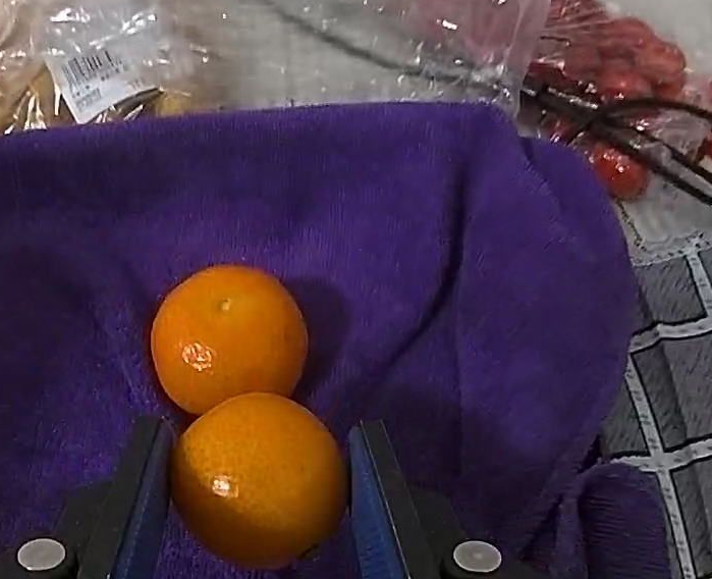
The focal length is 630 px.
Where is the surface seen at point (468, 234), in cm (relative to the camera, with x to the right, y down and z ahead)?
(3.3, -1.6, 18.4)

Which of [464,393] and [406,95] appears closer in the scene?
[464,393]

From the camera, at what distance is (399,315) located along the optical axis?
17.9 cm

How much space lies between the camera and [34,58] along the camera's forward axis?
207 mm

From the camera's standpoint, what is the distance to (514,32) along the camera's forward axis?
203mm

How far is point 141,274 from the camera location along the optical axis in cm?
19.0

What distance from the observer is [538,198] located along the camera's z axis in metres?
0.173

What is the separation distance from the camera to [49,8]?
198 mm

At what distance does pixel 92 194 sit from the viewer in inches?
7.77

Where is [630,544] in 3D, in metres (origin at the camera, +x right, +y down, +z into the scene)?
(0.058, 0.052, 0.113)

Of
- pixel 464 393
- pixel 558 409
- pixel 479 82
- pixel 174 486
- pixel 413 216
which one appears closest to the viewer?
pixel 174 486

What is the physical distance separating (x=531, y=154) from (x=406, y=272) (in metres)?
0.053

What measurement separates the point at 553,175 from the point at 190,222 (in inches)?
4.53

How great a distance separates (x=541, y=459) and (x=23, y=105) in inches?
8.67

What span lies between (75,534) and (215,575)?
69mm

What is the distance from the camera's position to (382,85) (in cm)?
22.0

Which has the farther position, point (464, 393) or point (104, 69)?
point (104, 69)

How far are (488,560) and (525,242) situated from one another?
10.7cm

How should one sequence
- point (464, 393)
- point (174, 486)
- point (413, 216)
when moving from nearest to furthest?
point (174, 486), point (464, 393), point (413, 216)

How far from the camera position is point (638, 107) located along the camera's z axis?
21.9 cm

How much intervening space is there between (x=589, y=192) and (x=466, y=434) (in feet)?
0.259

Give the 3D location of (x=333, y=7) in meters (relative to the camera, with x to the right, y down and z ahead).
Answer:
(-0.005, -0.099, 0.206)

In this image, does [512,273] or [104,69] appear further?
[104,69]
